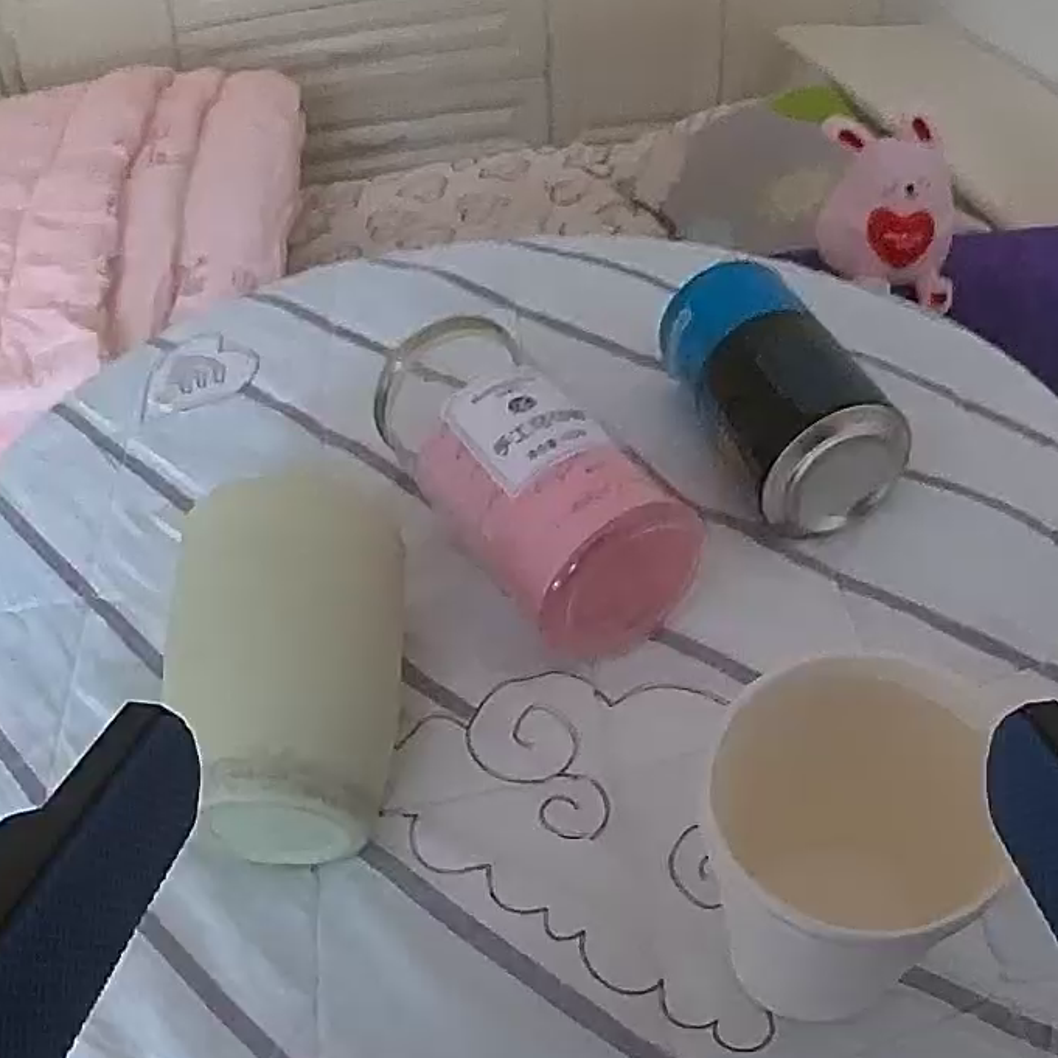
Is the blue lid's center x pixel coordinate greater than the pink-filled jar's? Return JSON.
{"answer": "yes"}
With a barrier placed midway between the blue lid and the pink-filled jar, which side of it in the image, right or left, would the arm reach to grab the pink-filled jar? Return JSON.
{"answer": "left"}
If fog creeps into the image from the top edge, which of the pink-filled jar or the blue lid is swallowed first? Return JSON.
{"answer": "the blue lid"}
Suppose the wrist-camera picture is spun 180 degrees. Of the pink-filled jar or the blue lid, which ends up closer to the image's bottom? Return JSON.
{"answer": "the blue lid"}
